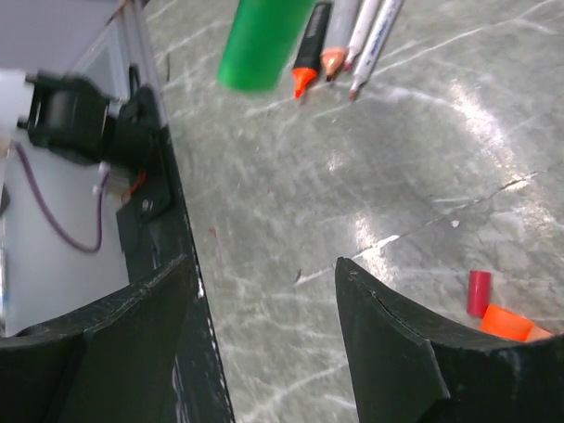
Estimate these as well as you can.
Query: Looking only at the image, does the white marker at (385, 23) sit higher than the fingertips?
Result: yes
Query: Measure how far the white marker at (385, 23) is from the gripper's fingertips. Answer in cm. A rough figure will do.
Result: 27 centimetres
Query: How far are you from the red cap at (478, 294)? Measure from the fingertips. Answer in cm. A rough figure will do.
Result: 17 centimetres
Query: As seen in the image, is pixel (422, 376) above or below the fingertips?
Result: below
